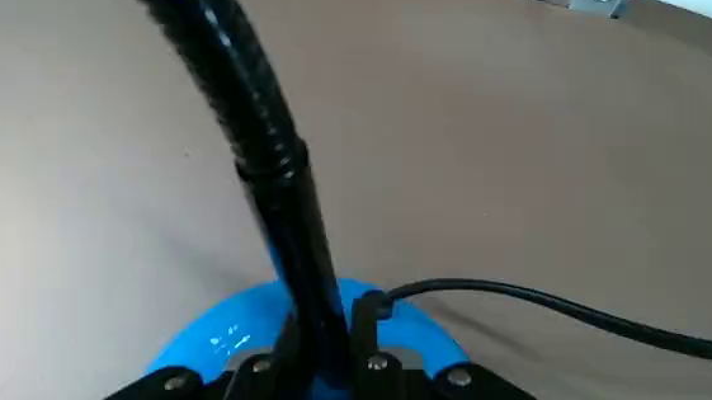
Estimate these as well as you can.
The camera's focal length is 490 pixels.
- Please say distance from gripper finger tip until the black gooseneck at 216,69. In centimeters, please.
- Close to 11.4 cm.
